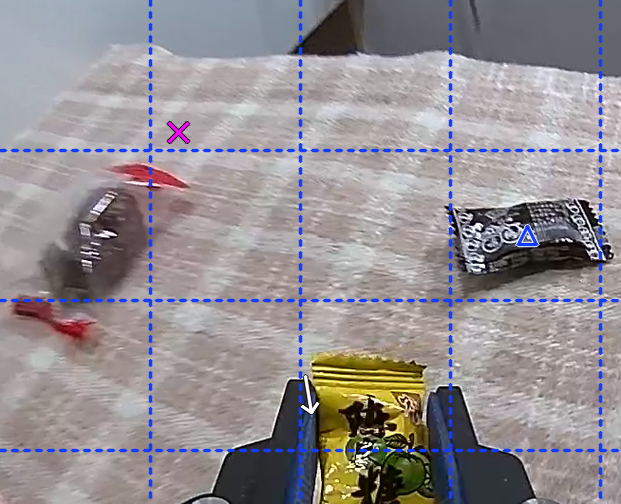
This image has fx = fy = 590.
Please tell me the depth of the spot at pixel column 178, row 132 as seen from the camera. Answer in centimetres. 28.1 cm.
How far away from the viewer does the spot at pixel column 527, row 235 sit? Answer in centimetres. 16.9 cm.
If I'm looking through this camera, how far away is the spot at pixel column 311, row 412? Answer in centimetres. 11.0 cm.
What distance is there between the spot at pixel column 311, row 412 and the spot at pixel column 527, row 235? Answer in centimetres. 9.5 cm.
